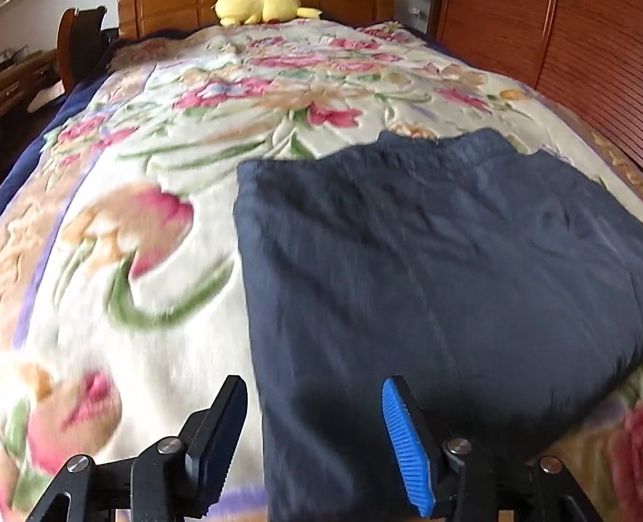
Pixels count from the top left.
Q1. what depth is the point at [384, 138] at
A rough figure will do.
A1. 0.34 m

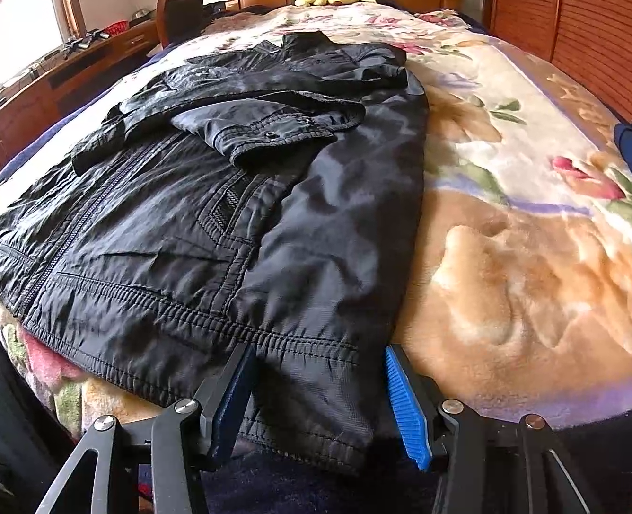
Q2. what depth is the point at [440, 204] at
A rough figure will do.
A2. 0.18 m

